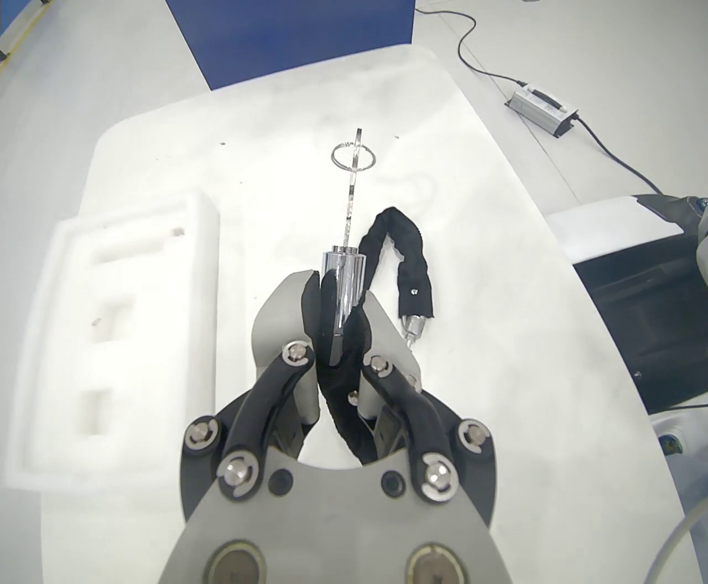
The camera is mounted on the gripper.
Need depth of the power adapter from the camera. Use mm. Answer: Around 1045 mm
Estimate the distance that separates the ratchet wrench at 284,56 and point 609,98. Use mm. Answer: No ratchet wrench in this image
Measure how much further back point 259,179 is relative to point 561,359. Use mm. Answer: Around 119 mm
